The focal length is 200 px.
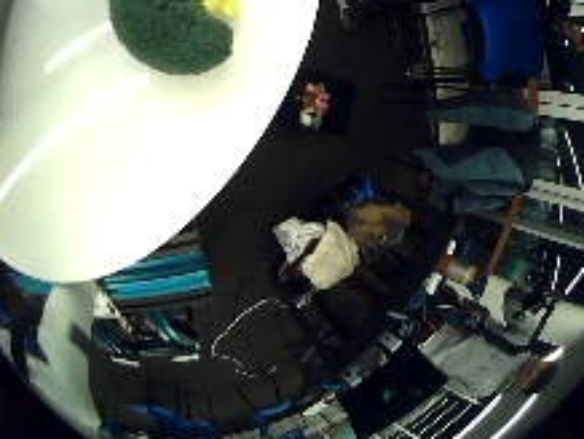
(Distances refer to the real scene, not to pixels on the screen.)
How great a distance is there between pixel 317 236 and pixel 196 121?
0.947 m

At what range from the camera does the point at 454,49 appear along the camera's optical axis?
3.801 ft

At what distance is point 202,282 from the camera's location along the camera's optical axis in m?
0.415

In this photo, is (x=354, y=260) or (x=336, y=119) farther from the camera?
(x=354, y=260)

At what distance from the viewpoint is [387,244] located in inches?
50.85

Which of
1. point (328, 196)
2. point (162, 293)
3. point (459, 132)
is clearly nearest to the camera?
point (162, 293)

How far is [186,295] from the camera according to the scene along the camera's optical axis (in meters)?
0.417

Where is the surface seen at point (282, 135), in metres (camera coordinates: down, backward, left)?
(-0.443, -1.007, 0.054)

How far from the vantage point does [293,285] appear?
1236 millimetres

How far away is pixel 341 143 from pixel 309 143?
257 millimetres

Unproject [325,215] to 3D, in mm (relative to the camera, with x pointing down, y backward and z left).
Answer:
(-19, -1263, -206)

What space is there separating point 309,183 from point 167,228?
104.3 cm

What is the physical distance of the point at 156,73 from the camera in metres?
0.163

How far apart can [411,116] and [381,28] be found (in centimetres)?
84.1

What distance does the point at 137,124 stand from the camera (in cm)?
18.5

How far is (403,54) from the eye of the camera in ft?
3.750

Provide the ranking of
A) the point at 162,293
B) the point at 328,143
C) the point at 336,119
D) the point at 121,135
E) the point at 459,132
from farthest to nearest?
the point at 459,132 → the point at 328,143 → the point at 336,119 → the point at 162,293 → the point at 121,135

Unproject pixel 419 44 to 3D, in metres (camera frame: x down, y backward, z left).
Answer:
(-1.493, -1.133, -1.217)

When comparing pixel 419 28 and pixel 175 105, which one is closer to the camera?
pixel 175 105

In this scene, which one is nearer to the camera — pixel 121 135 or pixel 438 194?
pixel 121 135

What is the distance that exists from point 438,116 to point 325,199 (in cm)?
88.0

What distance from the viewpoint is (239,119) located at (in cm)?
23.4

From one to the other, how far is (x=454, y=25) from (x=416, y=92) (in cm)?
95.2
